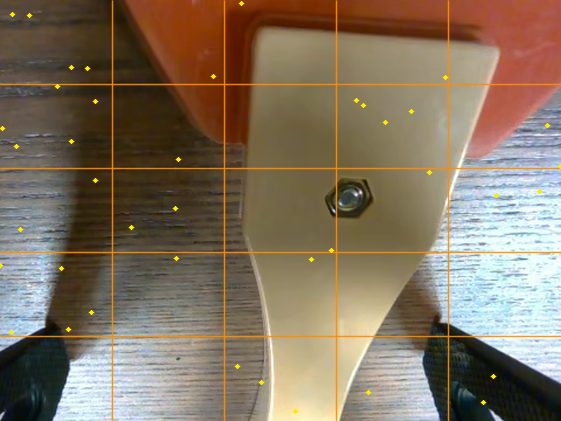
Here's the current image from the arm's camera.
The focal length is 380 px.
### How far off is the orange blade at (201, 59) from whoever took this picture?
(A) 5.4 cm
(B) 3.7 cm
(A)

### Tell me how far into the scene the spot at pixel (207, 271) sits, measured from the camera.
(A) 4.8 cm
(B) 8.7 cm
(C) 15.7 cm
(B)

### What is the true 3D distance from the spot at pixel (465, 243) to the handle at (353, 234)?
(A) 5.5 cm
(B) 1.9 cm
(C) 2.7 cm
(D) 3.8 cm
(D)

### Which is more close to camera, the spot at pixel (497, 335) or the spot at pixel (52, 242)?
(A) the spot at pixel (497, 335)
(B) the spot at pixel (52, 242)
(B)

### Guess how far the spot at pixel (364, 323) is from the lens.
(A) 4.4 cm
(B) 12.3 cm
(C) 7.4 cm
(C)

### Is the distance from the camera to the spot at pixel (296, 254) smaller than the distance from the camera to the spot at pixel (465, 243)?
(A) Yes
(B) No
(A)

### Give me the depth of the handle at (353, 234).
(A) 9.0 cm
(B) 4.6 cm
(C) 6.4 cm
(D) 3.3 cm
(C)

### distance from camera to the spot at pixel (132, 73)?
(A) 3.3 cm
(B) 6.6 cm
(B)

